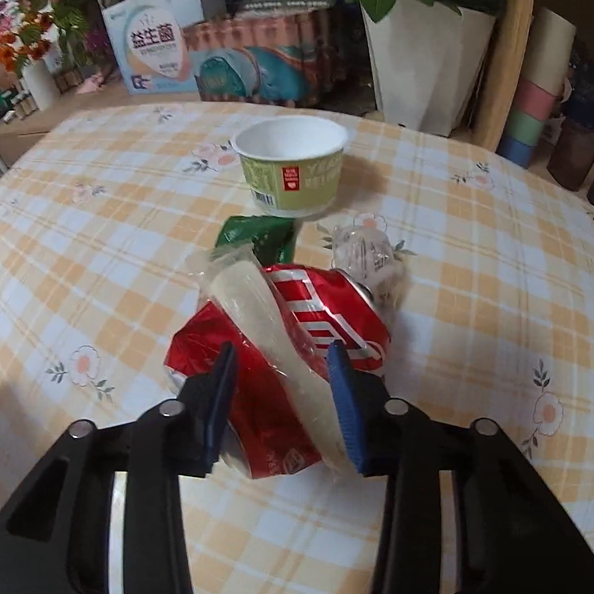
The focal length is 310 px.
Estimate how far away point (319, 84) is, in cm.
37.5
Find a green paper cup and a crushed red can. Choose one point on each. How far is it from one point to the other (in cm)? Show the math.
Green paper cup: pixel (302, 170), depth ≈ 19.2 cm
Crushed red can: pixel (267, 440), depth ≈ 11.2 cm
Offset across the image ≈ 13.6 cm
Depth offset = 19.2 - 11.2 = 8.0 cm
Distance = √(offset across the image² + depth offset²) = √(13.6² + 8.0²) = 15.8 cm
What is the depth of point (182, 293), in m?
0.205
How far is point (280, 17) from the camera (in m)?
0.272
